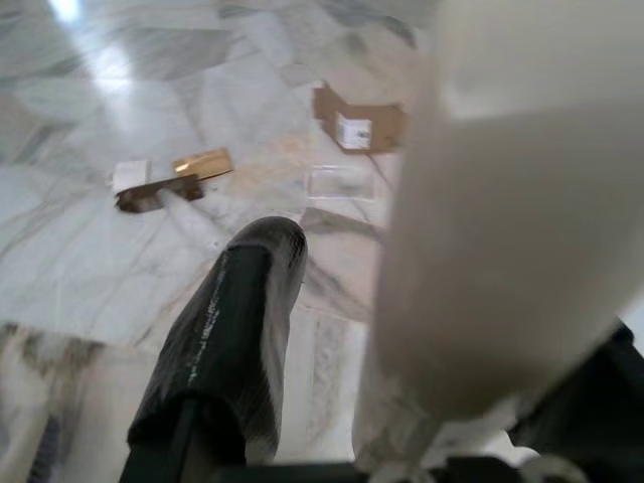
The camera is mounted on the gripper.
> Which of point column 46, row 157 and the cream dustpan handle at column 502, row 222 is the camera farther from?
Point column 46, row 157.
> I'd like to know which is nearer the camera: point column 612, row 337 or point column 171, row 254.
Point column 612, row 337.
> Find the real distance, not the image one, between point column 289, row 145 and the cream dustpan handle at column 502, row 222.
1.047 meters.
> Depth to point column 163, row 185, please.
0.951 meters.
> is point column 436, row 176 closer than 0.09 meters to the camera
Yep.
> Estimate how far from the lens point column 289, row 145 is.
1.077 meters.
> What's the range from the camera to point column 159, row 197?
0.944 meters.
